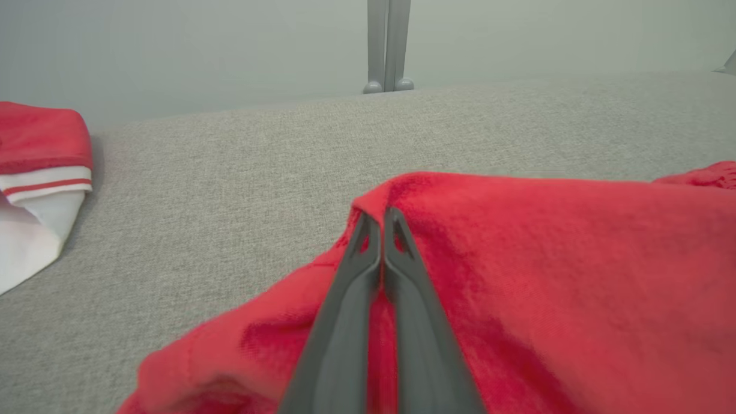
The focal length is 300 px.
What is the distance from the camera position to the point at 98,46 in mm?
445

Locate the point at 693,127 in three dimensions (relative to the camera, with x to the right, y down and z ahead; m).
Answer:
(0.307, -0.075, 0.256)

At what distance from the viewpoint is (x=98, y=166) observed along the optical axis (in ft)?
0.714

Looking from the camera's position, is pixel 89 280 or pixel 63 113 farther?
pixel 63 113

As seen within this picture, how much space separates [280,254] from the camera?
162 millimetres

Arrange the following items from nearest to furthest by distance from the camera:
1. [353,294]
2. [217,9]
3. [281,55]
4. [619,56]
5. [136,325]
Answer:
1. [353,294]
2. [136,325]
3. [217,9]
4. [281,55]
5. [619,56]

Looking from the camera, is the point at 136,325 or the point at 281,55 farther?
the point at 281,55

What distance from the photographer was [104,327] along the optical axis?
0.136 m

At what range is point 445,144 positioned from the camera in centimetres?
22.9

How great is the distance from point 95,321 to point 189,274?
45 millimetres

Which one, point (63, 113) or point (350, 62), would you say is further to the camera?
point (350, 62)

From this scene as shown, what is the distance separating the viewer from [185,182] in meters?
0.202

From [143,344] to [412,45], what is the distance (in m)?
0.595

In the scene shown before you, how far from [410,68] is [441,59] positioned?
6.5 centimetres

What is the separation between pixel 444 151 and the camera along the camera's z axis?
0.727 ft

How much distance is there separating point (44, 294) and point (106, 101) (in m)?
0.523

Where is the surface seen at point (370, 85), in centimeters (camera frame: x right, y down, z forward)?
(0.6, -24.6, 59.0)

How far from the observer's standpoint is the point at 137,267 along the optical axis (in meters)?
0.157

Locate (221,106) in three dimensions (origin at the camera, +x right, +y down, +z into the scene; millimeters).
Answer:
(-281, -193, 560)

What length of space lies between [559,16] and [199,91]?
0.721m

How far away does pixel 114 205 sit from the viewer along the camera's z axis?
187mm

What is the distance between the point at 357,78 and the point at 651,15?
2.212ft

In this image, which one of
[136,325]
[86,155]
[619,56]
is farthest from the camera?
[619,56]
